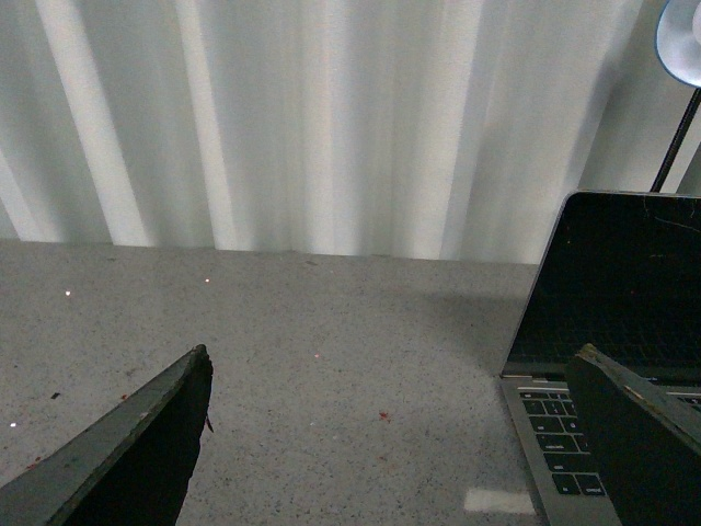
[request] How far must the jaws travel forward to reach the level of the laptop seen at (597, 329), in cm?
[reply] 23.9
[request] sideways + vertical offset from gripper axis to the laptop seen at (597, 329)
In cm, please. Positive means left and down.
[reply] [-21.8, 17.6]
